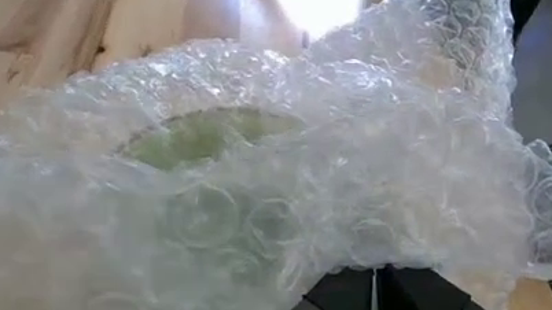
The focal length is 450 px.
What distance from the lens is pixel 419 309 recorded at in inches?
2.69

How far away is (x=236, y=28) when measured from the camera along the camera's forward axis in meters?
0.394

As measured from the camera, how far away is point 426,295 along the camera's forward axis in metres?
0.073

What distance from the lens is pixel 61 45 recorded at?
0.341 m

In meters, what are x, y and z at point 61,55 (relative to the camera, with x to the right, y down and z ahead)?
(-0.147, -0.068, 0.334)

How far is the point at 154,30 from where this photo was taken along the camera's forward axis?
37.2 cm

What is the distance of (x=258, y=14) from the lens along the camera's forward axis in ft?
1.365

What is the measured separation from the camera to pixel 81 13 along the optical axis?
0.371m

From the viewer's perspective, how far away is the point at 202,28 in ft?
1.264

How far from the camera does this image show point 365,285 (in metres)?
0.079
